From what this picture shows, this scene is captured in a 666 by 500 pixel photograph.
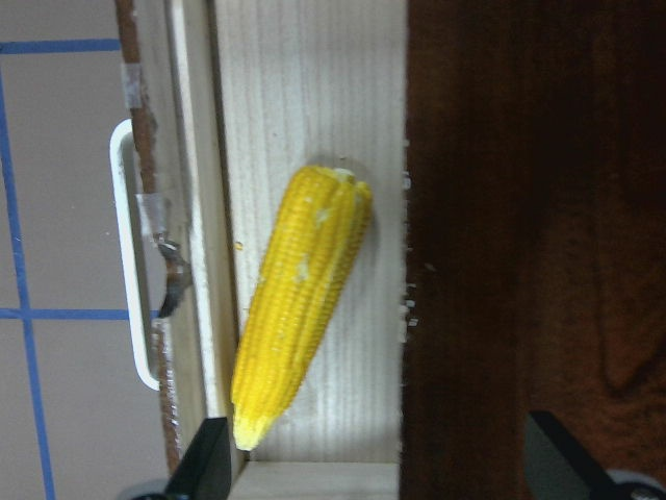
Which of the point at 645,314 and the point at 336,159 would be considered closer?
the point at 645,314

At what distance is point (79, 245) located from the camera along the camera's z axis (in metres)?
0.443

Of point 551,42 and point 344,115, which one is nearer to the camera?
point 551,42

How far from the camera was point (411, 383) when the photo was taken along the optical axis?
22.5 centimetres

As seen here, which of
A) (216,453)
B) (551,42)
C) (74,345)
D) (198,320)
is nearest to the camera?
(216,453)

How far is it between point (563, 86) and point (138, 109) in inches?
7.43

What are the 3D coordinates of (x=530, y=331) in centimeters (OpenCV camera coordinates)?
(8.8, 3.6, 21.8)

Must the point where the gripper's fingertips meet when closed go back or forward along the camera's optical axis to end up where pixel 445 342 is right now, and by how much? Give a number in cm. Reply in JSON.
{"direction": "forward", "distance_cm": 6.0}

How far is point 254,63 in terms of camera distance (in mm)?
284

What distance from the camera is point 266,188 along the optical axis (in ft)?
0.979

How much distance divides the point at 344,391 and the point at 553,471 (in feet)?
0.687

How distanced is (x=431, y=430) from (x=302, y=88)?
201mm

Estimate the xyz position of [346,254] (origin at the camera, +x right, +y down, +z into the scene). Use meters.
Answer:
(0.006, 0.002, 0.265)

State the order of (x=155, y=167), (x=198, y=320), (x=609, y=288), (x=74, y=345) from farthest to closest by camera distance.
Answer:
(x=74, y=345) → (x=198, y=320) → (x=155, y=167) → (x=609, y=288)

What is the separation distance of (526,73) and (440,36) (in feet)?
0.123

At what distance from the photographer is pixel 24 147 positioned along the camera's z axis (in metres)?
0.428

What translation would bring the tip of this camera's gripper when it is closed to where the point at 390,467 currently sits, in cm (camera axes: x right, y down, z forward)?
(2.5, 9.1, 17.3)

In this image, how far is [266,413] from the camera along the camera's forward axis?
0.289m

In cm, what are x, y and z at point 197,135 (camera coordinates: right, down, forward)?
(-7.6, -6.3, 26.4)

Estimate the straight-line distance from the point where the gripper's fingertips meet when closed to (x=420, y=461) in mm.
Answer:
90

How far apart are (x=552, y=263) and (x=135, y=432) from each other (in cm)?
43.5

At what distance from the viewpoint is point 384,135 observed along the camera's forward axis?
0.940 ft

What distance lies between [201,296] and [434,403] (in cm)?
14.0

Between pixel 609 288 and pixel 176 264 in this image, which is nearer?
pixel 609 288

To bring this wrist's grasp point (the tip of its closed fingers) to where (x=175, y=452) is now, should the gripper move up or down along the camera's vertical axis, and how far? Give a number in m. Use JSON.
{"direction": "down", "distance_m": 0.053}

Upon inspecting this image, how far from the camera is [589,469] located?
0.112 metres

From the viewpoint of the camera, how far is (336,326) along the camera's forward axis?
0.316 metres
